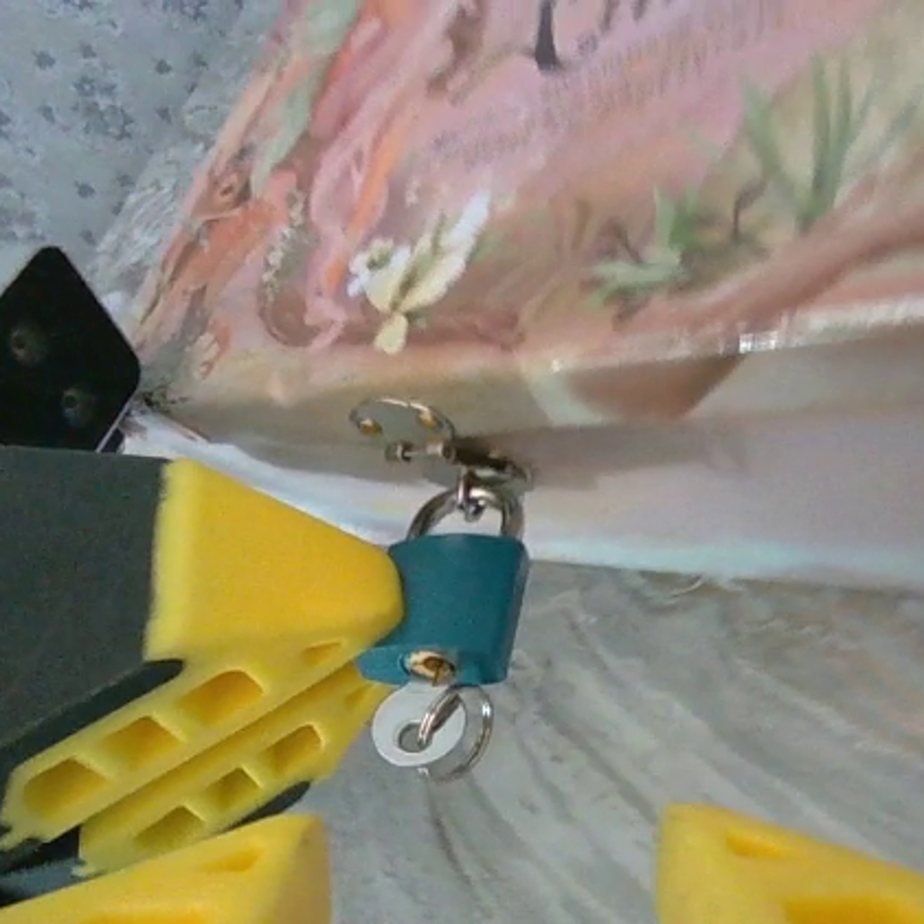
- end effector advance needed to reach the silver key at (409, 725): 5 centimetres
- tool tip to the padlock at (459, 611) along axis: 5 centimetres
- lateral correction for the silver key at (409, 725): left
